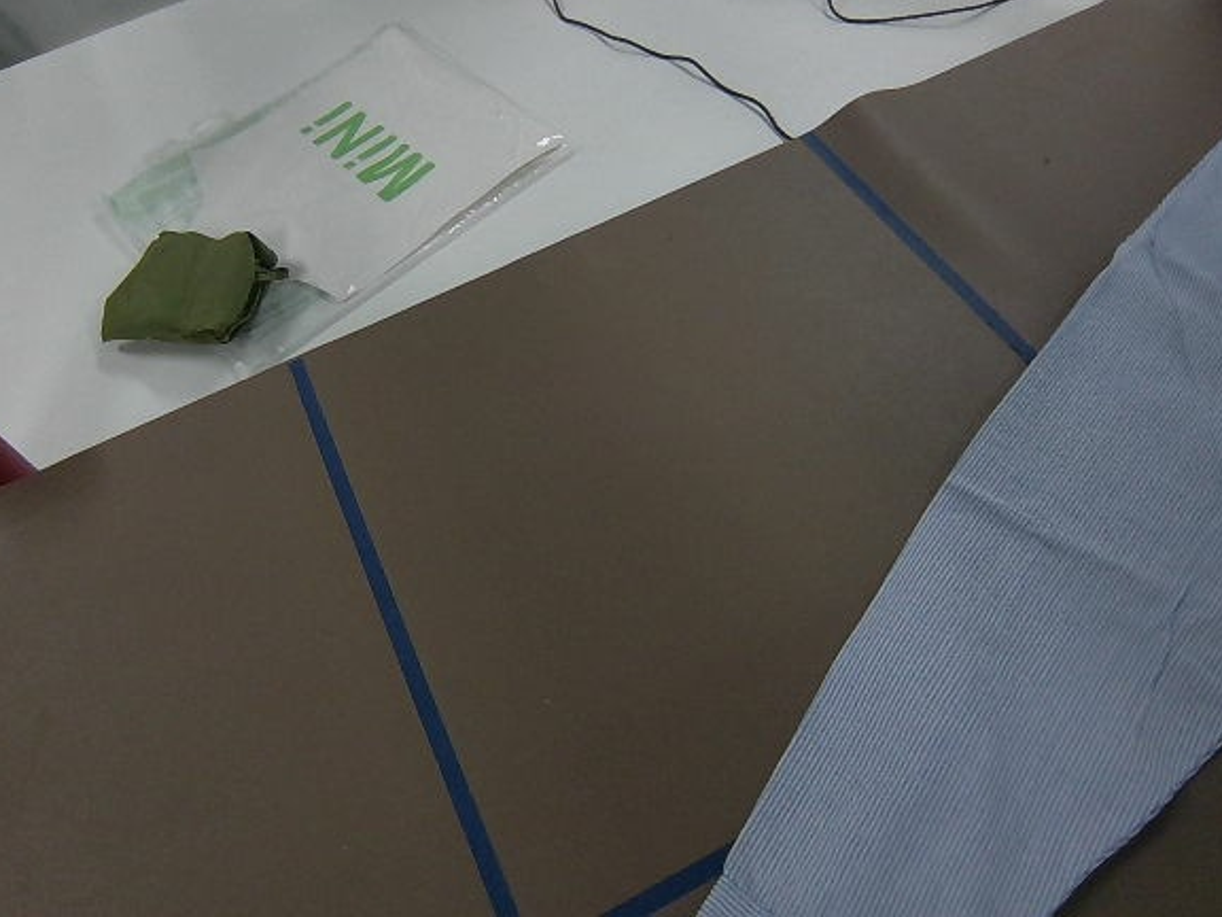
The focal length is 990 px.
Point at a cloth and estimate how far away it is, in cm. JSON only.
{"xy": [194, 289], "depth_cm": 80.3}
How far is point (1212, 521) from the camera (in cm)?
51.6
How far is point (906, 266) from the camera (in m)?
0.64
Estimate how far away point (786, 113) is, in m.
0.90
